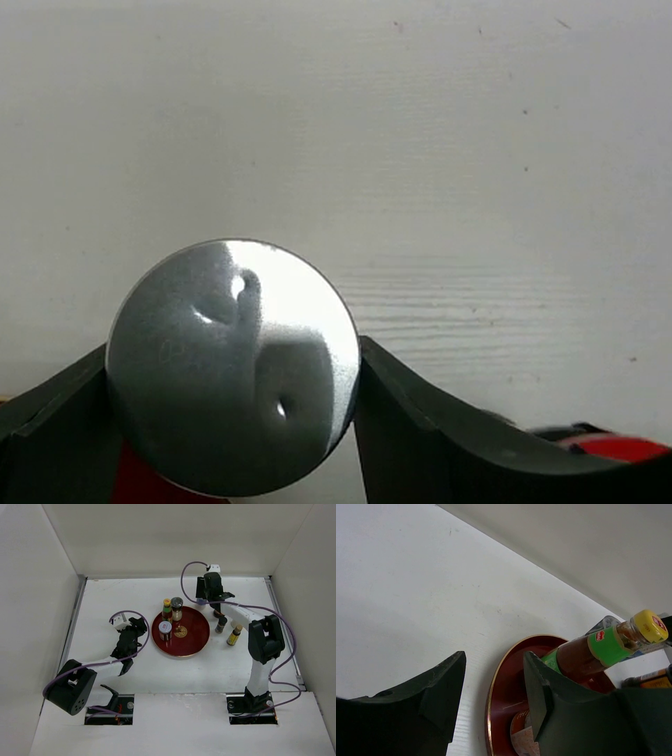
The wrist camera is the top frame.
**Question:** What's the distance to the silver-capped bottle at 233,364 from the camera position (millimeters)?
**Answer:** It's 120 mm away.

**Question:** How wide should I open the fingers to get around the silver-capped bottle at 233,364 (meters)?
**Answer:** Looks like 0.056 m.

